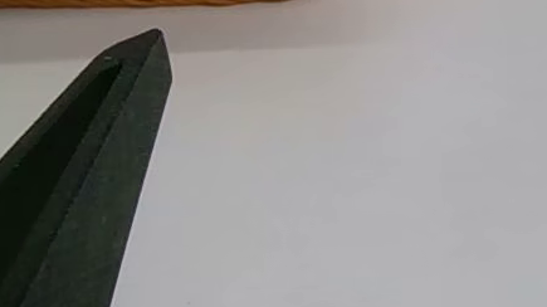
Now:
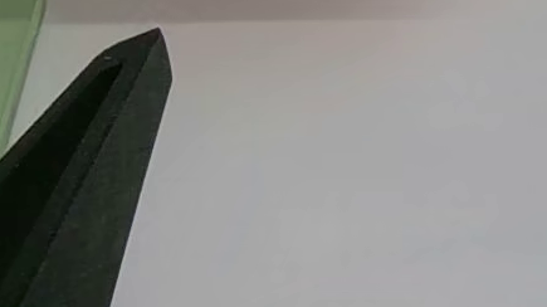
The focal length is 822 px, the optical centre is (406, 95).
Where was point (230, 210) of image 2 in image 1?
[178, 255]
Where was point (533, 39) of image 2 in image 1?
[477, 59]
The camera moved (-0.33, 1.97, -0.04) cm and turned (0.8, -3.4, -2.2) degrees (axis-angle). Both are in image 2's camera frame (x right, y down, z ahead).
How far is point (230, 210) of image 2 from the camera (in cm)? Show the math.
Same point in image 1: (178, 255)
Lens distortion: small
With the camera's turn undone = (178, 255) rotated by (-0.8, 3.4, 2.2) degrees = (223, 257)
Disparity in y = 257 - 210 = 47 px
Pixels from centre = 257 - 95 = 162 px
Depth = (focal length * move down - pixels from centre * move ahead) / disparity = (822 * 1.97 - 162 * (-0.04)) / 47 = (1619.34 - (-6.48)) / 47 = 1625.82 / 47 = 34.6 cm
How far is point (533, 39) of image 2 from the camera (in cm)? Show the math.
Same point in image 1: (477, 59)
Lens distortion: small
With the camera's turn undone = (477, 59) rotated by (-0.8, 3.4, 2.2) degrees = (528, 74)
Disparity in y = 74 - 39 = 35 px
Pixels from centre = 74 - 95 = -21 px
Depth = (focal length * move down - pixels from centre * move ahead) / disparity = (822 * 1.97 - (-21) * (-0.04)) / 35 = (1619.34 - 0.84) / 35 = 1618.5 / 35 = 46.2 cm
